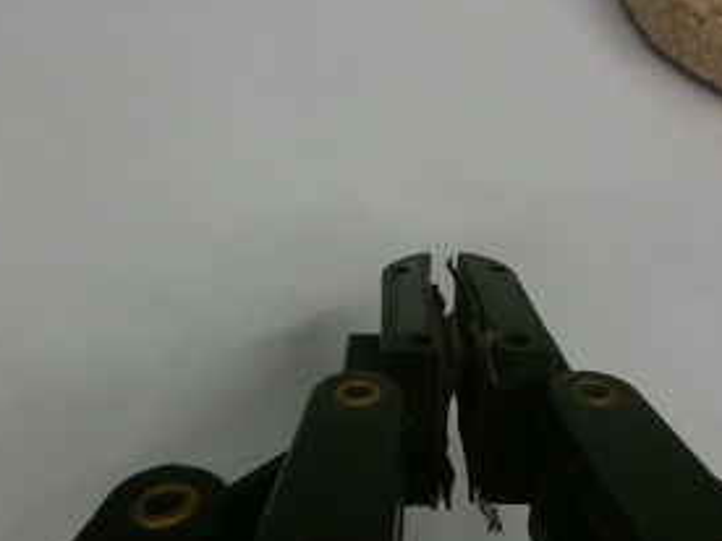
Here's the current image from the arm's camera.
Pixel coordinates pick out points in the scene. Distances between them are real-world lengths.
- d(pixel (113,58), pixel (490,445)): 16.8 cm
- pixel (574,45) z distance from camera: 19.4 cm
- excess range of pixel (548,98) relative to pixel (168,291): 3.8 cm
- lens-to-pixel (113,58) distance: 18.3 cm
